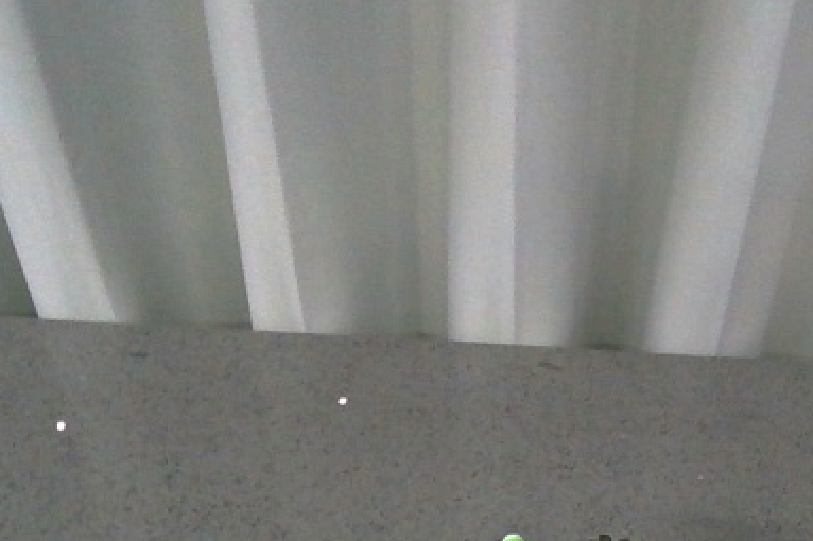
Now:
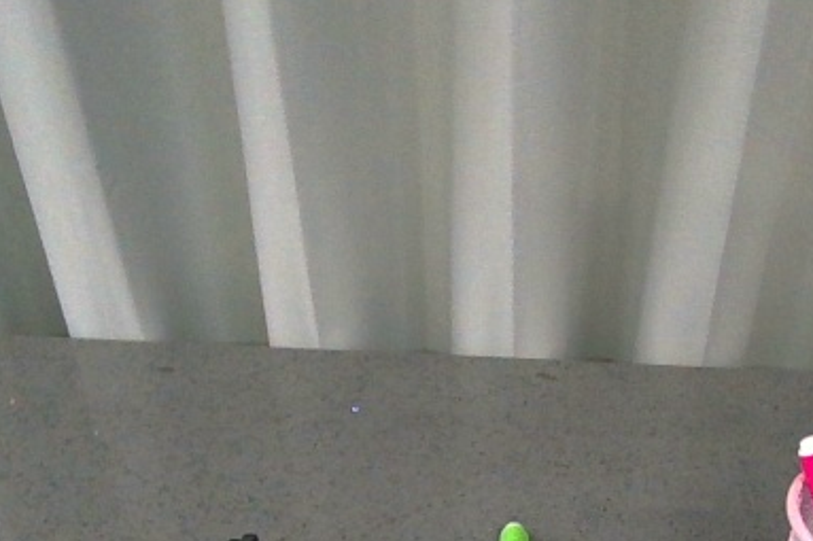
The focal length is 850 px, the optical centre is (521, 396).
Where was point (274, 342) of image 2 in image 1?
[257, 324]
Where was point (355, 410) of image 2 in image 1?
[343, 403]
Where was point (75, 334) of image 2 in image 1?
[42, 313]
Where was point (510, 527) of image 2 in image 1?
[509, 539]
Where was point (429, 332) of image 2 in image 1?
[424, 314]
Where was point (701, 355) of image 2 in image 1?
[716, 344]
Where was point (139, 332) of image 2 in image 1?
[110, 310]
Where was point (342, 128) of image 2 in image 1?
[330, 94]
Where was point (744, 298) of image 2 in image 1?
[763, 284]
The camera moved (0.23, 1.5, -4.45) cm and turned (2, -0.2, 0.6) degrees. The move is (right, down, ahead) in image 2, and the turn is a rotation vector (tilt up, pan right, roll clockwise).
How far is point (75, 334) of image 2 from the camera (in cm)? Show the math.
In image 1: (42, 313)
Lens distortion: small
Corrected for the turn = (42, 313) rotated by (-2, 0.2, -0.6) degrees = (46, 348)
Disparity in x = 46 - 75 = -29 px
Pixels from centre = 46 - 521 = -475 px
Depth = (focal length * move right - pixels from centre * move ahead) / disparity = (850 * 0.23 - (-475) * (-4.45)) / (-29) = (195.5 - 2113.75) / (-29) = -1918.25 / (-29) = 66.1 cm
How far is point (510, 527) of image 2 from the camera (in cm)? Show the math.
In image 1: (509, 539)
Lens distortion: small
Corrected for the turn = (509, 539) rotated by (-2, 0.2, -0.6) degrees = (514, 570)
Disparity in y = 570 - 527 = 43 px
Pixels from centre = 570 - 396 = 174 px
Depth = (focal length * move down - pixels from centre * move ahead) / disparity = (850 * 1.5 - 174 * (-4.45)) / 43 = (1275 - (-774.3)) / 43 = 2049.3 / 43 = 47.7 cm
